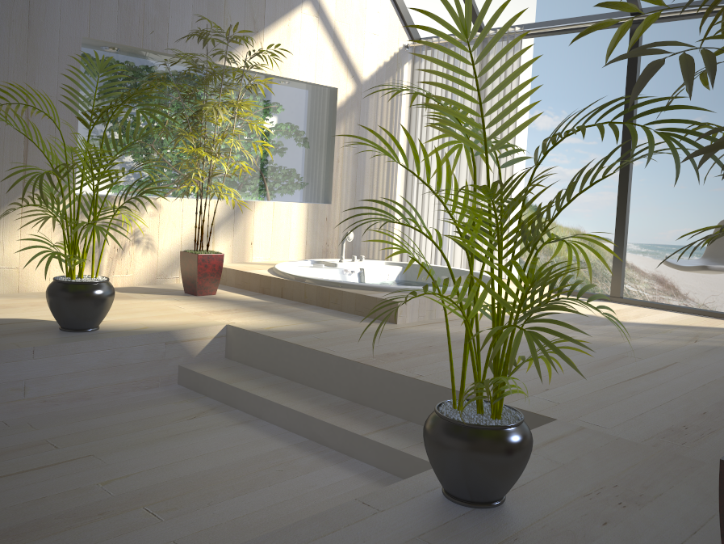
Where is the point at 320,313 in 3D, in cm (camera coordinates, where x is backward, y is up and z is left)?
(-413, -23, 24)

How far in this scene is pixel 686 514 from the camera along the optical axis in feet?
5.70

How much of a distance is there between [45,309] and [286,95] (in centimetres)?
263

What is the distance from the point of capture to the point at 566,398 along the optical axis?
2.67 m

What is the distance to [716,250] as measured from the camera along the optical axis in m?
4.58

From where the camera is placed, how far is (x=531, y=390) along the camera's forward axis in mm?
2746

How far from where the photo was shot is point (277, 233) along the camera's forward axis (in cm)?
560

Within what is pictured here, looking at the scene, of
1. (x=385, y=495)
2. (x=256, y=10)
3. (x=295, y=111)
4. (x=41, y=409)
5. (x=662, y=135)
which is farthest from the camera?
(x=295, y=111)

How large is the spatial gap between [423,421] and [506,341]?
121 cm

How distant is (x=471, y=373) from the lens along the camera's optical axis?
2.96 metres

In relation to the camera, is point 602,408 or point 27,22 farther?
point 27,22

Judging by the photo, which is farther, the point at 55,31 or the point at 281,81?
the point at 281,81

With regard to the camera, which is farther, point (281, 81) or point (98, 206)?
point (281, 81)

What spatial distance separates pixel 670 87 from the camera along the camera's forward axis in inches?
559

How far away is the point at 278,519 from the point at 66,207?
1.95m

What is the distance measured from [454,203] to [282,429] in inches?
63.5

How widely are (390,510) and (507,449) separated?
298 millimetres

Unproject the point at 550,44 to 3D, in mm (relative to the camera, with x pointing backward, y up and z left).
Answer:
(-14550, 4694, -3914)

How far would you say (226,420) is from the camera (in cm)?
300

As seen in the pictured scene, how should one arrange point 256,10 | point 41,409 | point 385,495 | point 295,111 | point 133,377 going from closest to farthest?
point 385,495 → point 41,409 → point 133,377 → point 256,10 → point 295,111

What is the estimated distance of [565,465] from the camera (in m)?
2.00

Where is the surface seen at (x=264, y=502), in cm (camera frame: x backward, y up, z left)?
(-227, -71, 30)

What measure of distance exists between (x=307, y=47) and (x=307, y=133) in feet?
2.25
